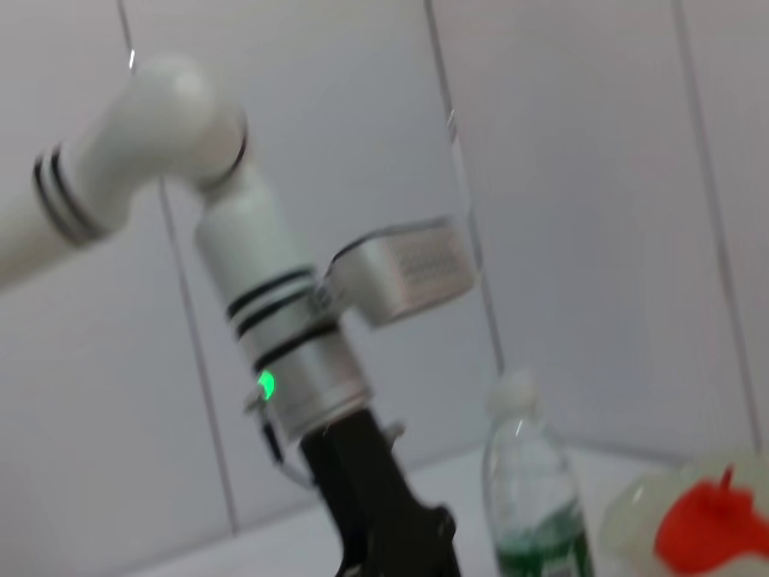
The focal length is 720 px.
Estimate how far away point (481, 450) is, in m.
1.01
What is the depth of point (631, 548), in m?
0.49
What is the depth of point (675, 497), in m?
0.55
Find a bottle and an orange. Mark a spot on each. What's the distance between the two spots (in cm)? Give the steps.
Bottle: pixel (529, 493), depth ≈ 44.0 cm
Orange: pixel (709, 524), depth ≈ 47.4 cm
Difference in the image plane ≈ 12.5 cm
Depth difference = 47.4 − 44.0 = 3.4 cm
Distance = √(difference in the image plane² + depth difference²) = √(12.5² + 3.4²) = 13.0 cm
